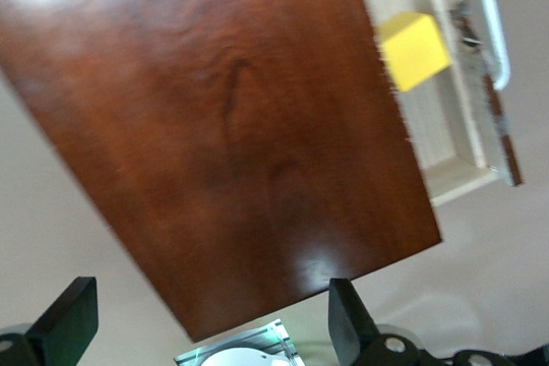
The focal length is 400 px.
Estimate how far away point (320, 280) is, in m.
0.360
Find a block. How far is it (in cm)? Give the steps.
Position in the image: (415, 51)
Opposite edges: (398, 13), (425, 79)
Apparent span = √((425 - 398)² + (79 - 13)²) = 71 px
Real span ≈ 6.5 cm
Depth = focal length × real span / apparent span = 400 × 6.5 / 71 = 36.6 cm
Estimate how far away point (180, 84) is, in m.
0.288
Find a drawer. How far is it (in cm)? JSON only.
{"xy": [439, 145], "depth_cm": 41.2}
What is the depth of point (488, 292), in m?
0.644
